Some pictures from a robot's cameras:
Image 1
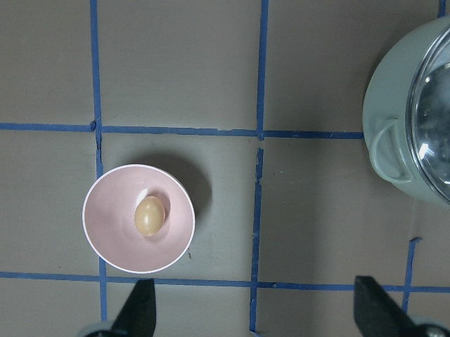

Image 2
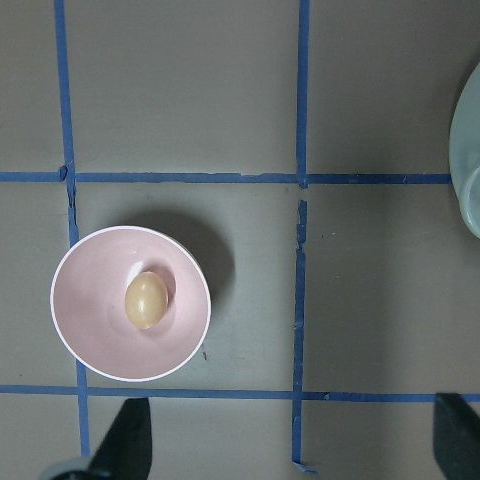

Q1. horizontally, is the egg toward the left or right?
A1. left

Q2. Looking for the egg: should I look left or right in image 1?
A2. left

